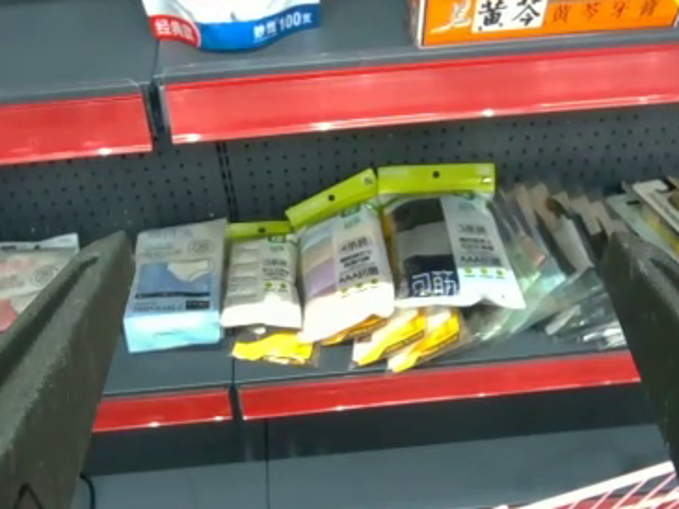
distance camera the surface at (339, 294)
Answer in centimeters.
~71.5 cm
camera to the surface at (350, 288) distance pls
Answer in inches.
~28.0 in
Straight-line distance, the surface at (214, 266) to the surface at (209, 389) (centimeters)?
~15.9 cm
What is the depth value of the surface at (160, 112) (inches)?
~16.4 in
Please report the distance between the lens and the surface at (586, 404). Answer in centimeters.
~112.0 cm
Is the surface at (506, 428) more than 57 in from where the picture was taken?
no
